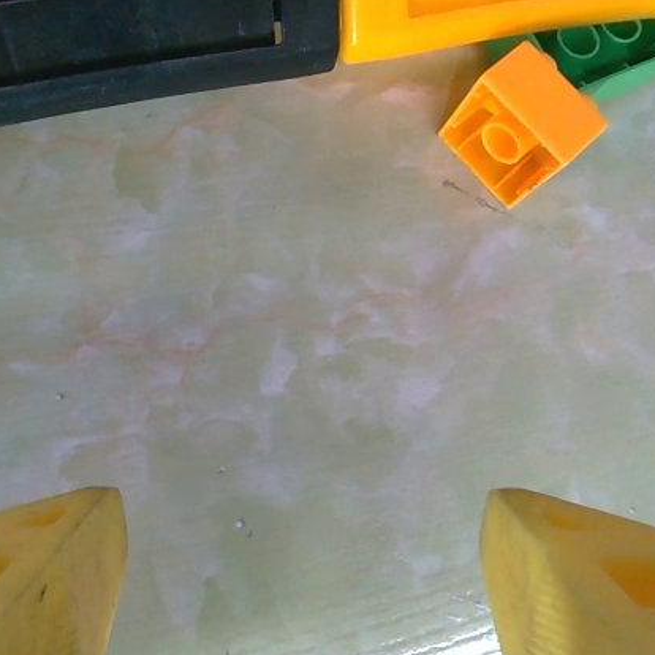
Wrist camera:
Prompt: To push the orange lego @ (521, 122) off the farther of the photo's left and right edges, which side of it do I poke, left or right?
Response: Right

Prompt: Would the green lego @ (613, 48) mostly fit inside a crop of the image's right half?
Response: Yes

